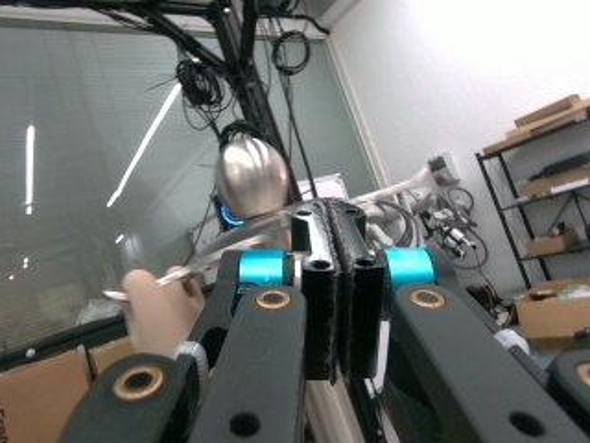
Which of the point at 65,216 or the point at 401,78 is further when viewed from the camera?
the point at 401,78

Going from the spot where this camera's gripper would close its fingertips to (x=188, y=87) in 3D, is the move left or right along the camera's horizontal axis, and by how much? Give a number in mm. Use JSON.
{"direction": "left", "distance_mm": 372}

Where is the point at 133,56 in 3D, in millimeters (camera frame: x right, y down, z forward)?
(-1210, -1237, 2951)

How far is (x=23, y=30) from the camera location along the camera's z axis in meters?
2.607

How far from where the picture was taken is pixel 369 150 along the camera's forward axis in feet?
12.219

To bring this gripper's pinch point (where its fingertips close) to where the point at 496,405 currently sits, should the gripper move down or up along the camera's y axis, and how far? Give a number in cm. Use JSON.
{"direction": "down", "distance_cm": 1.7}

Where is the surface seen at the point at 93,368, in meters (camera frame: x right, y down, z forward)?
(-0.847, 0.615, 1.649)

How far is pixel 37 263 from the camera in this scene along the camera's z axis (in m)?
2.330

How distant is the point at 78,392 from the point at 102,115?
6.221 feet

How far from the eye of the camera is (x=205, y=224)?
2829 mm

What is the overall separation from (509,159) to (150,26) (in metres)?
2.529

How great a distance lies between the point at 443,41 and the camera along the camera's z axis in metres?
3.094

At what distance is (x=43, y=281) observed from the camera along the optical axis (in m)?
2.322

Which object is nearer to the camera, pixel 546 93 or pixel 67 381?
pixel 67 381

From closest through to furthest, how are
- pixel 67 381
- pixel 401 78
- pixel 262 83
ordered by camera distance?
pixel 262 83 < pixel 67 381 < pixel 401 78

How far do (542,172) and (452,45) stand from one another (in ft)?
3.840

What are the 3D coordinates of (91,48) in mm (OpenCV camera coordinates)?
(-1460, -1235, 2806)

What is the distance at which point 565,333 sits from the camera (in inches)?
84.14

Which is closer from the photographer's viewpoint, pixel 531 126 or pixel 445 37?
pixel 531 126

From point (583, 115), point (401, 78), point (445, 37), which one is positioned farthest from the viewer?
point (401, 78)

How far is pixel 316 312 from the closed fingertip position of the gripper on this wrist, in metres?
0.028

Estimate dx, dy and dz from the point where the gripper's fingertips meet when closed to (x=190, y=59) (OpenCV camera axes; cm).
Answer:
(-36.7, -56.4, 125.6)

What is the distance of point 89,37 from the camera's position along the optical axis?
2.819 m

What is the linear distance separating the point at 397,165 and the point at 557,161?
3.980 ft

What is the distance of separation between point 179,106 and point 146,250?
1143 millimetres

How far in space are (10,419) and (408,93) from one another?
130.49 inches

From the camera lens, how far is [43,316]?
227.8cm
